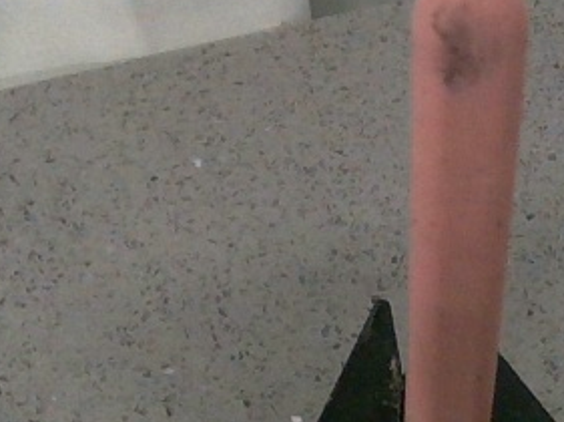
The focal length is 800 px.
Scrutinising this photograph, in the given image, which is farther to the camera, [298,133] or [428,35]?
[298,133]

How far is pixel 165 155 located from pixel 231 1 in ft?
0.223

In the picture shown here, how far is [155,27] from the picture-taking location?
1.040ft

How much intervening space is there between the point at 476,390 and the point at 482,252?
0.015 m

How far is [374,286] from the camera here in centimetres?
26.8

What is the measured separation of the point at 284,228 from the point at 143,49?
0.102 meters

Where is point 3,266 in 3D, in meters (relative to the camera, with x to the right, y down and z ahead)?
(-0.098, 0.019, 0.290)

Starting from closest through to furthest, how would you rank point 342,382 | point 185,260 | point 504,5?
point 504,5, point 342,382, point 185,260

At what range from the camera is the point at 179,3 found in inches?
12.12

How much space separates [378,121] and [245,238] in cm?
6.7

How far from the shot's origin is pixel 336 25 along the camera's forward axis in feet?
1.065

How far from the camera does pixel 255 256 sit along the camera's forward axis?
27.9 centimetres

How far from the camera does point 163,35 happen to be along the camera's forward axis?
321mm

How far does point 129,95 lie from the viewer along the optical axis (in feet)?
1.049

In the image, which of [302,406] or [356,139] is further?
[356,139]

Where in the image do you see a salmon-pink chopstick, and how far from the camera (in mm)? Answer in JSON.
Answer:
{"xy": [462, 197], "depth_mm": 60}

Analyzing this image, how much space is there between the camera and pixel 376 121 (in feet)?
0.983

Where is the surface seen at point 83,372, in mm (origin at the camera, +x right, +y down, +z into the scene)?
(-64, 52, 267)
